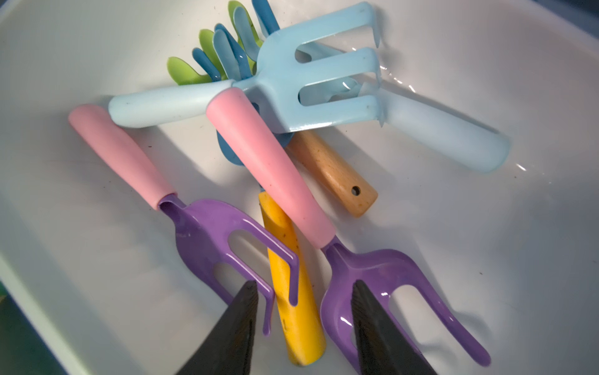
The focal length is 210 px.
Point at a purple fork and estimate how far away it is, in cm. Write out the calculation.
Pixel: (206, 220)
Edges: (68, 119), (293, 305)
Size in pixels = sqrt((293 - 68)^2 + (305 - 119)^2) = 292 px
Actual size: about 19.2 cm
Depth = focal length * actual size / size in pixels = 210 * 19.2 / 292 = 13.8 cm
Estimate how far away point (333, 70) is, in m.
0.128
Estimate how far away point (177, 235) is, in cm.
14.5
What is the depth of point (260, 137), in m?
0.115
